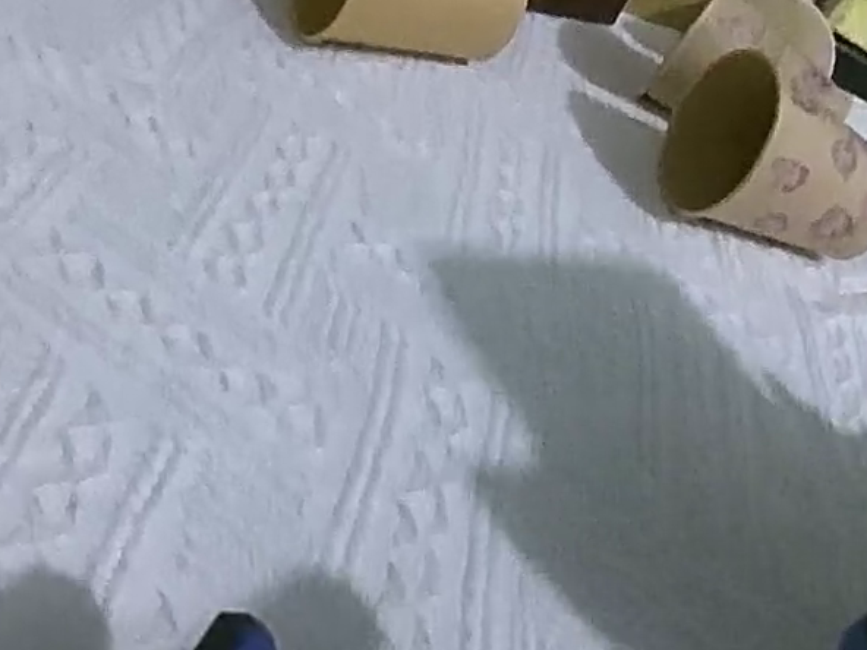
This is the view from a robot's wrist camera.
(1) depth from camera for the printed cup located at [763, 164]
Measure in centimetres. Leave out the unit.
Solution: 31.9
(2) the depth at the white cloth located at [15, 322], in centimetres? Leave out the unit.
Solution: 18.8
